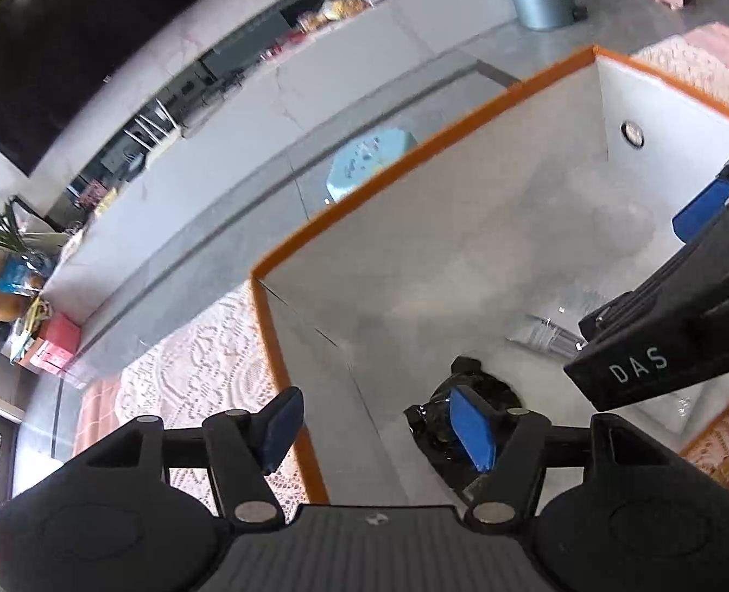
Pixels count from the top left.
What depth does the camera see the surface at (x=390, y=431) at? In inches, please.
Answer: 10.5 inches
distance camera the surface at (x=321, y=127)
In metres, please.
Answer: 1.437 metres
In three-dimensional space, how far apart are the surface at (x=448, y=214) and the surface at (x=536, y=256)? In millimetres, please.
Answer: 73 millimetres
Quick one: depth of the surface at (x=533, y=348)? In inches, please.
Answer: 9.7 inches
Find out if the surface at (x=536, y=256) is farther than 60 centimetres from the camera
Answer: No
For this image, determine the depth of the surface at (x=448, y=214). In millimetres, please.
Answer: 279 millimetres
